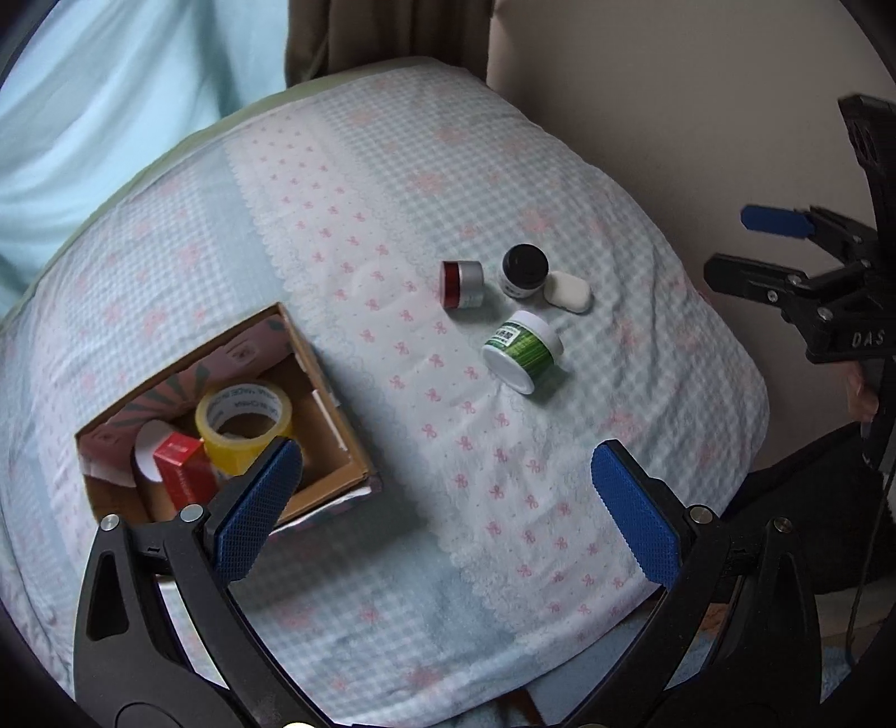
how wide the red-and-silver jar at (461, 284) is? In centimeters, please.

Best guess: 4.5cm.

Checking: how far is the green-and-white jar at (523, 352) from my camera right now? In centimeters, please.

31.3cm.

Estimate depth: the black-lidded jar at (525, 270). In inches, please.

Roughly 14.3in from the viewpoint.

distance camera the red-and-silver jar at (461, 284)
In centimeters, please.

Close to 34.7cm.

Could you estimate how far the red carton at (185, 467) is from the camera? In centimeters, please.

22.2cm from the camera.

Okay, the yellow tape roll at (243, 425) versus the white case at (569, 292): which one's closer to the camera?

The yellow tape roll, it seems.

